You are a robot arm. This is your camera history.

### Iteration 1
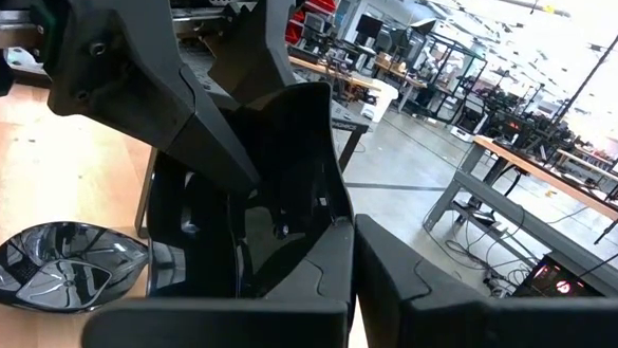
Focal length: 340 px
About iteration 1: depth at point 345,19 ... 485.5 cm

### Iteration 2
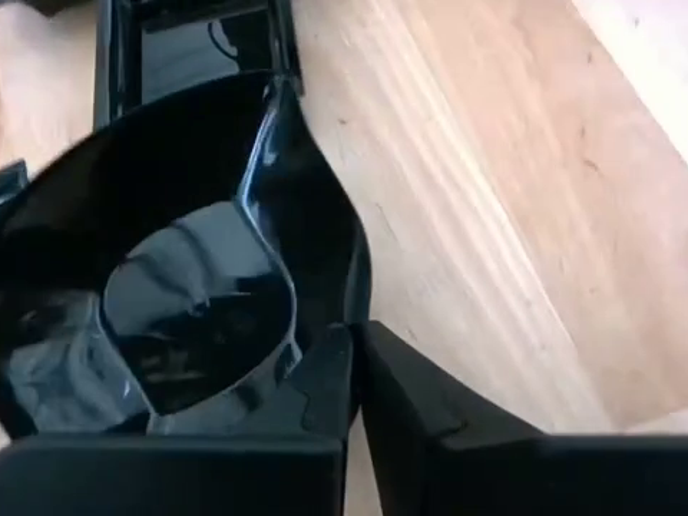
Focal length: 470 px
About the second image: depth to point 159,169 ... 12.4 cm

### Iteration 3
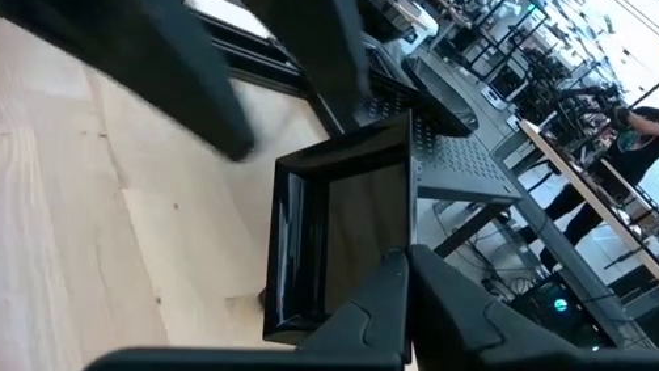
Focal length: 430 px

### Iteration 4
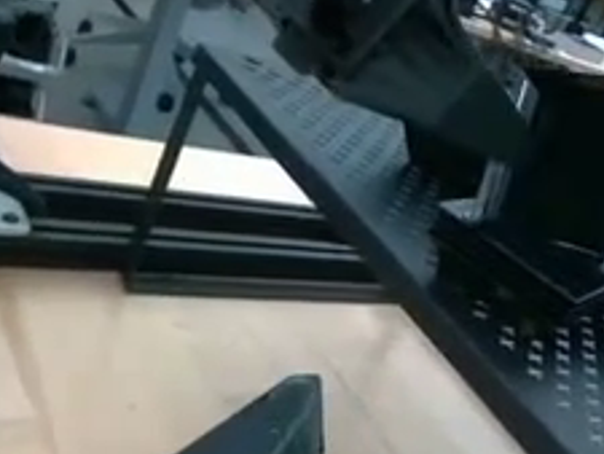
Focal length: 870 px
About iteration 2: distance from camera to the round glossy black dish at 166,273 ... 12.2 cm
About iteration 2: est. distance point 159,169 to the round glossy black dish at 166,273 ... 2.9 cm
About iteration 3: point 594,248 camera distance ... 237.3 cm
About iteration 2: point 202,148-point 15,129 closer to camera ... point 202,148
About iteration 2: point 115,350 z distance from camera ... 11.6 cm
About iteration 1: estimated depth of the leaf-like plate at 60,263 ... 24.6 cm
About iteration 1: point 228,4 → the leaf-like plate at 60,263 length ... 21.5 cm
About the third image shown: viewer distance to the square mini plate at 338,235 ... 14.1 cm
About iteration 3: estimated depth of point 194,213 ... 34.8 cm
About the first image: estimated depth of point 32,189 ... 32.0 cm
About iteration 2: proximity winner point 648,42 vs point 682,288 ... point 682,288
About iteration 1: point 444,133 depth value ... 520.5 cm
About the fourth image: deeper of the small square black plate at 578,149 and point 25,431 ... point 25,431
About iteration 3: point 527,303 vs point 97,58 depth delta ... 210.2 cm
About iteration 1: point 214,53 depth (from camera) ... 18.7 cm
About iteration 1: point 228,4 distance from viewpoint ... 17.3 cm
